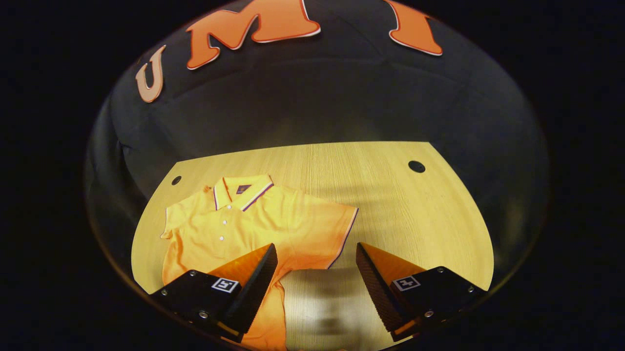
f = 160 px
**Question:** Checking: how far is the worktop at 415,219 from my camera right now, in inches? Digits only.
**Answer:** 9.9

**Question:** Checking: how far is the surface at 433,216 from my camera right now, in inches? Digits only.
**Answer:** 9.7

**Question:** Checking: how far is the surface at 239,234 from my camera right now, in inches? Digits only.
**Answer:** 10.6

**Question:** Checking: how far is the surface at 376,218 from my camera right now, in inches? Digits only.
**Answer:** 10.7

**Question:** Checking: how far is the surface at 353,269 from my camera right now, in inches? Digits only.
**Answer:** 8.1

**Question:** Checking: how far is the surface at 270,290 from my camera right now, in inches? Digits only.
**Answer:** 7.2

